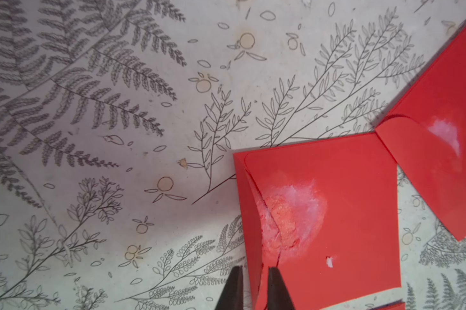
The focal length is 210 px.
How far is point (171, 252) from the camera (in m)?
0.12
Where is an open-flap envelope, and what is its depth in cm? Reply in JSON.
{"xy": [318, 190], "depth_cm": 13.7}
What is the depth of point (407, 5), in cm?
13.1
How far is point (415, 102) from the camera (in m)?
0.14
